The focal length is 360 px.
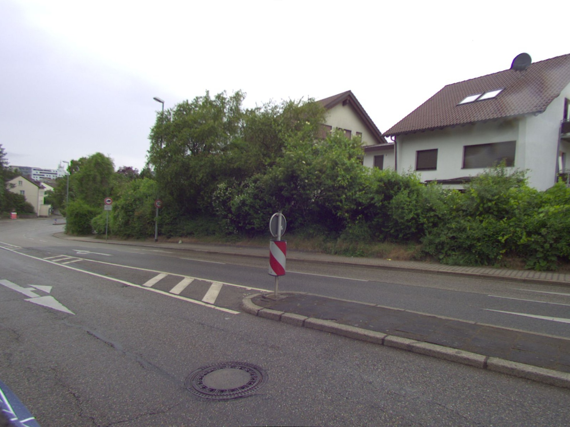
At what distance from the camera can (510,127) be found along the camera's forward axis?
64.2 ft

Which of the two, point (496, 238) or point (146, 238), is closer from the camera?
point (496, 238)

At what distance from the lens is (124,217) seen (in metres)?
29.8

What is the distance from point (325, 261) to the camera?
1429 cm

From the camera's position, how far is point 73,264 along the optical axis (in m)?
12.3

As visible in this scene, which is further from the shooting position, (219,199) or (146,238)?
(146,238)

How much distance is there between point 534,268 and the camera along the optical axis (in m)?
11.3

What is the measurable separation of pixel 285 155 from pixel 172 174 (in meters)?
8.48

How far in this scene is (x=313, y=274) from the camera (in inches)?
434

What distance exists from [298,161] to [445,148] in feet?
36.5

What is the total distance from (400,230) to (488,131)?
10121mm

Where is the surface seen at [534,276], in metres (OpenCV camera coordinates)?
(7.11, 1.74, 10.24)

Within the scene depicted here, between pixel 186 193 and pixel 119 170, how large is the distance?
136 feet

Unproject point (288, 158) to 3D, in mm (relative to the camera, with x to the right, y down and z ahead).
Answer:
(150, -2465, 16267)

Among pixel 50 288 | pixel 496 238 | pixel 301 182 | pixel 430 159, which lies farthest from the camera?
pixel 430 159

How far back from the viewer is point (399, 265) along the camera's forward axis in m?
12.8

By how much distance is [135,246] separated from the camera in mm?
24800

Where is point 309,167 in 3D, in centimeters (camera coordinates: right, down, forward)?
(118, -223, 1754)

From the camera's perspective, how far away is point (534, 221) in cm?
1151

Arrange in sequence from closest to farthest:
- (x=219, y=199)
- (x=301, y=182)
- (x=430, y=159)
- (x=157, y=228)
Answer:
(x=301, y=182), (x=219, y=199), (x=430, y=159), (x=157, y=228)

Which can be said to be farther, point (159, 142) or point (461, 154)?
point (159, 142)

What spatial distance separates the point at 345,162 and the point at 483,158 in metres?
10.1

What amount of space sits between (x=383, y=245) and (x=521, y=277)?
5753 mm
